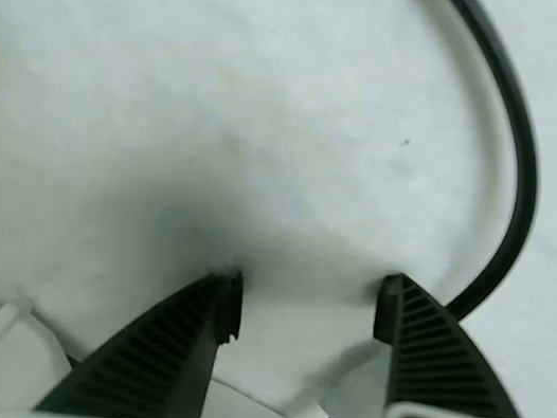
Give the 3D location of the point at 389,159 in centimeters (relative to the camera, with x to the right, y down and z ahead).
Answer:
(2.4, -1.1, 10.6)

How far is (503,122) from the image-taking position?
0.10m

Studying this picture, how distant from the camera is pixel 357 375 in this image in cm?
16.2

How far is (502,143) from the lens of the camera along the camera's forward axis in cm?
10.4

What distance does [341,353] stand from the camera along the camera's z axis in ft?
0.52

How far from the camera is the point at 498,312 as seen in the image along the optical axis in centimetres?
13.9

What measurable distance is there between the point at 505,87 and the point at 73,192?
93 millimetres

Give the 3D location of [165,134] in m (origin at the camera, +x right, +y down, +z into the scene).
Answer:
(-0.023, -0.015, 0.099)

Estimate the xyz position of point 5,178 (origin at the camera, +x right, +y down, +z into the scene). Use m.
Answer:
(-0.062, -0.007, 0.106)

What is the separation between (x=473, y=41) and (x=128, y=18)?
61 millimetres

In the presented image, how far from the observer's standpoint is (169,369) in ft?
0.30

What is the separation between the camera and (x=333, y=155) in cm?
10.4

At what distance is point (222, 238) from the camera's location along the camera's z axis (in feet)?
0.40

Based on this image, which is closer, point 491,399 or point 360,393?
point 491,399

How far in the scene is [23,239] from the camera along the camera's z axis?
120 mm

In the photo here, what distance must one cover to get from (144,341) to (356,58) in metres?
0.07

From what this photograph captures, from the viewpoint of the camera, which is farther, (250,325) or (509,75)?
(250,325)

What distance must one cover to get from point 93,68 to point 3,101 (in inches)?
0.85

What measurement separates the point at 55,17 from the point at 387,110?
64 millimetres

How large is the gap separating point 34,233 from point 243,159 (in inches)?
2.29

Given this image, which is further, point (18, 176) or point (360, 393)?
point (360, 393)
